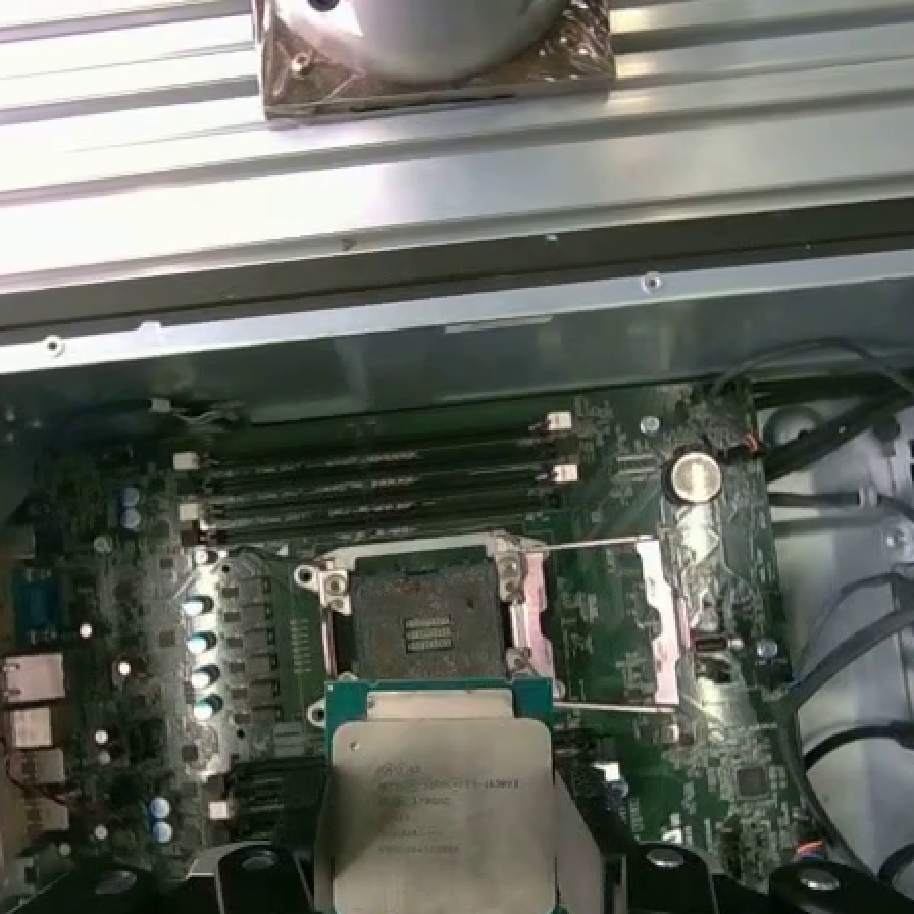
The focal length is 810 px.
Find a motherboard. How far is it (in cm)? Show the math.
Location: (219, 568)
Edges: (12, 656), (785, 632)
Apparent size = √((785 − 12)² + (656 − 632)²) = 773 px
True size ≈ 30.1 cm
Depth = focal length × true size / apparent size = 810 × 30.1 / 773 = 31.5 cm
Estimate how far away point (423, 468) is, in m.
0.329
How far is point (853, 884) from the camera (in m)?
0.103
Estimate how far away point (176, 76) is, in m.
0.370
